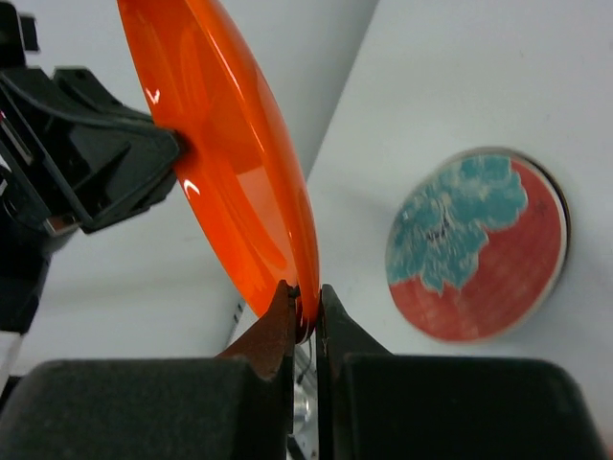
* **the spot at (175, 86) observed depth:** 18 cm
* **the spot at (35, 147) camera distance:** 21 cm
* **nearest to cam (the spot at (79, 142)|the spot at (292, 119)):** the spot at (79, 142)
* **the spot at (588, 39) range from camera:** 38 cm
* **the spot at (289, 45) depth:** 78 cm
